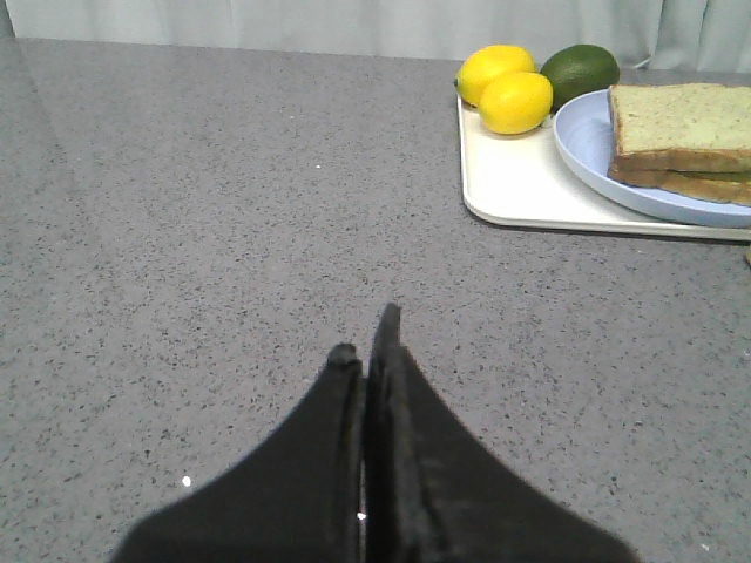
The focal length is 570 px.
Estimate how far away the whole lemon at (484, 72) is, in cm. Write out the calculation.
True span ≈ 7.7 cm
Edge pixels: (457, 89), (524, 49)
Apparent span = √((524 - 457)² + (89 - 49)²) = 78 px
Depth = focal length · true span / apparent span = 570 · 7.7 / 78 = 56.3 cm
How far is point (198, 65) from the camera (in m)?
0.707
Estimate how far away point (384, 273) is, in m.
0.416
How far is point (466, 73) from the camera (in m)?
0.600
